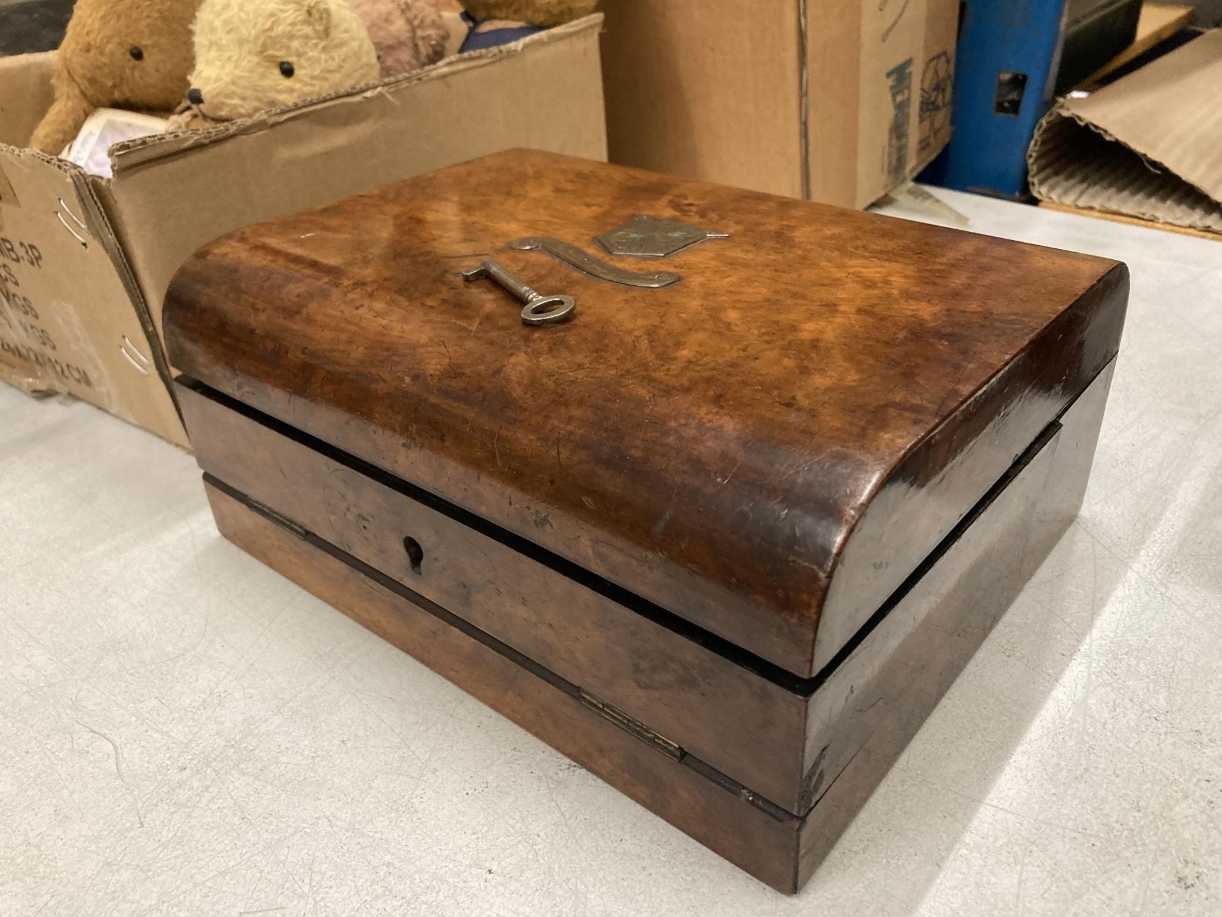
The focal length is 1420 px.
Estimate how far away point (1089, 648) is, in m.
0.531
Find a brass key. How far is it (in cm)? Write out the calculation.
Location: (524, 293)
Edge pixels: (472, 268), (568, 317)
Size in the image = √((568 - 472)² + (317 - 268)²) = 108 px
Physical size ≈ 3.8 cm
Depth = focal length · physical size / size in the image = 1420 · 3.8 / 108 = 50.0 cm
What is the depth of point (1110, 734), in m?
0.495
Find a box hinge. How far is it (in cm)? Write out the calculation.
Location: (632, 725)
Edge pixels: (582, 696), (682, 756)
Size in the image = √((682 - 582)² + (756 - 696)²) = 117 px
Physical size ≈ 3.8 cm
Depth = focal length · physical size / size in the image = 1420 · 3.8 / 117 = 46.1 cm
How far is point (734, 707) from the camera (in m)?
0.425
